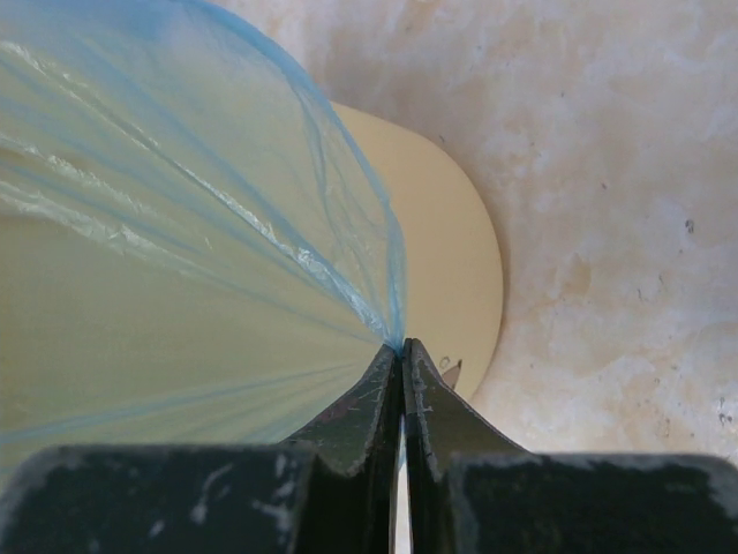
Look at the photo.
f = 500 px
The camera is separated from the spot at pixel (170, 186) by 0.216 m.
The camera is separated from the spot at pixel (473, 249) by 0.260 m.
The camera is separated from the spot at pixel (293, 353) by 0.222 m.
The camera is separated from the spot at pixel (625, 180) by 0.226 m.
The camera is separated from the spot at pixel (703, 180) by 0.200 m.
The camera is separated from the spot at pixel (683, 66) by 0.205 m.
